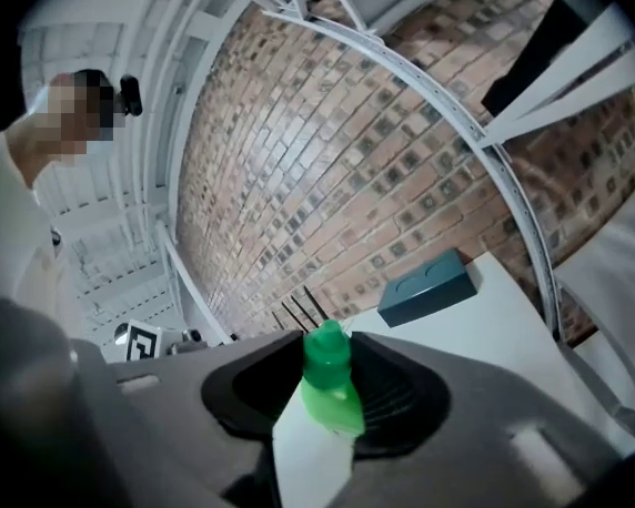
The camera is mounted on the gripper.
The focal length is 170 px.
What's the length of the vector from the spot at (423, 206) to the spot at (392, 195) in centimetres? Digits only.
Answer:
9.2
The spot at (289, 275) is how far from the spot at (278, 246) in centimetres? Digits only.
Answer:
14.6
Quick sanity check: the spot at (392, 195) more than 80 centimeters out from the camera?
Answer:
nope
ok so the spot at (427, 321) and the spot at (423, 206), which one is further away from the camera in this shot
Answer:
spot at (423, 206)
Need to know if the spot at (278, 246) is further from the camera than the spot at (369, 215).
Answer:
yep
